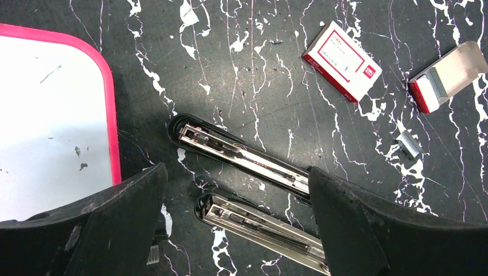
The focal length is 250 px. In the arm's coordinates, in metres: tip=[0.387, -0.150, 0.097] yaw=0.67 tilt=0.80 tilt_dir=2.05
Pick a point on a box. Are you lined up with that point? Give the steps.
Box: pixel (334, 54)
Where the gripper would land if it went straight down: (222, 154)
Gap right in the image ~ 0.104 m
Gap up in the image ~ 0.087 m
Image right, in the arm's axes = (cos(yaw), sin(yaw)) = (cos(0.67), sin(0.67)) = (0.784, 0.621)
Image up, in the arm's axes = (-sin(yaw), cos(yaw)) = (-0.621, 0.784)
Move = gap right * image right + gap up * image up = 0.104 * (0.784, 0.621) + 0.087 * (-0.621, 0.784) = (0.028, 0.133) m
New position = tip + move = (0.387, -0.150) + (0.028, 0.133) = (0.415, -0.017) m
Distance to move = sqrt(0.028**2 + 0.133**2) = 0.136 m
Lined up (within 0.02 m)? 0.136 >= 0.02, so no
